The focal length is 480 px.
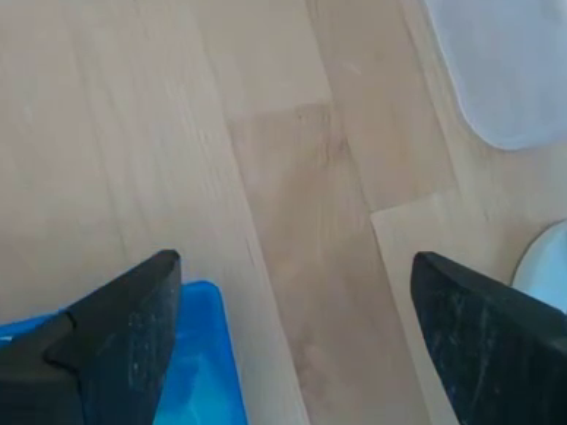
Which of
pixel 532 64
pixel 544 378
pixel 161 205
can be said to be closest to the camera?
pixel 544 378

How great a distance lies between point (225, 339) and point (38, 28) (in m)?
0.121

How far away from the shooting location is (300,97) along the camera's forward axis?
0.182 metres

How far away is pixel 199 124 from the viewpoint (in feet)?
0.539

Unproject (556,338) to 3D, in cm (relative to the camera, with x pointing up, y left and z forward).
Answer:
(-1.7, -3.7, 6.8)

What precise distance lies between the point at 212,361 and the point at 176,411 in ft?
0.061

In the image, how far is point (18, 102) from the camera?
0.141 metres

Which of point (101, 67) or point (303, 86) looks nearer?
point (101, 67)

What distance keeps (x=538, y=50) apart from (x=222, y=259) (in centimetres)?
18.8

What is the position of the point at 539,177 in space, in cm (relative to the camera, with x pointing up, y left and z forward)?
(1.6, -11.7, 22.5)

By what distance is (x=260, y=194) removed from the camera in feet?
0.559

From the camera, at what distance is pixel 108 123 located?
152 millimetres

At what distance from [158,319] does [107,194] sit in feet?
0.228

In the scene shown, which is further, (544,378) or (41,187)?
(41,187)

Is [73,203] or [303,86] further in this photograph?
[303,86]

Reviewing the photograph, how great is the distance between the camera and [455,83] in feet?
0.699

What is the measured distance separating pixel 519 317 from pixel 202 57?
0.443 ft

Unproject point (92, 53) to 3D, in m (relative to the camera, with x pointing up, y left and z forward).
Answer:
(0.054, 0.065, 0.153)

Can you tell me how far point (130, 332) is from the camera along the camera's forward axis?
7.7 cm

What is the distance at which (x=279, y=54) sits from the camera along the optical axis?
0.181 meters

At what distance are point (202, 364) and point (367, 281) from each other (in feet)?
0.228

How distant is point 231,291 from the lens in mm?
162

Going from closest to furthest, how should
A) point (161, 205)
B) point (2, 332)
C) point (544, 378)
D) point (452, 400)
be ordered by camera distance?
point (544, 378) → point (452, 400) → point (2, 332) → point (161, 205)
